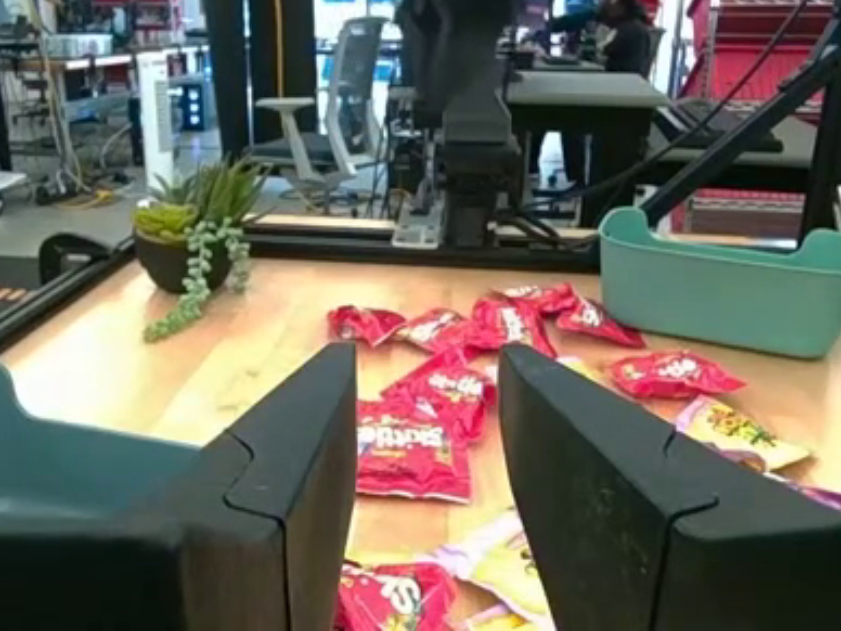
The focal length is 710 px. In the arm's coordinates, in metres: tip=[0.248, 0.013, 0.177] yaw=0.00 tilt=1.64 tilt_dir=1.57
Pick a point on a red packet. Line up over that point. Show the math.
Red packet: at (412, 449)
Going straight down, the gripper lands: below the picture
Gap right in the picture ≈ 0.008 m
Gap up in the picture ≈ 0.250 m
Picture right, in the arm's axes = (cos(yaw), sin(yaw)) = (cos(0.00), sin(0.00)) = (1.000, 0.000)
Picture up, in the arm's axes = (-sin(yaw), cos(yaw)) = (0.000, 1.000)
Move = gap right · picture right + gap up · picture up = 0.008 · (1.000, 0.000) + 0.250 · (0.000, 1.000) = (0.008, 0.250) m
New position = tip + move = (0.248, 0.013) + (0.008, 0.250) = (0.256, 0.263) m
Length of the move = √(0.008² + 0.250²) = 0.250 m
Lined up before the move (within 0.02 m)? 0.250 ≥ 0.02, so no
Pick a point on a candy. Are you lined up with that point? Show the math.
Candy: at (668, 374)
Going straight down, the gripper lands: below the picture
Gap right in the picture ≈ 0.195 m
Gap up in the picture ≈ 0.355 m
Picture right, in the arm's axes = (cos(yaw), sin(yaw)) = (cos(0.00), sin(0.00)) = (1.000, 0.000)
Picture up, in the arm's axes = (-sin(yaw), cos(yaw)) = (0.000, 1.000)
Move = gap right · picture right + gap up · picture up = 0.195 · (1.000, 0.000) + 0.355 · (0.000, 1.000) = (0.195, 0.355) m
New position = tip + move = (0.248, 0.013) + (0.195, 0.355) = (0.443, 0.368) m
Length of the move = √(0.195² + 0.355²) = 0.405 m
Lined up (within 0.02 m)? 0.405 ≥ 0.02, so no
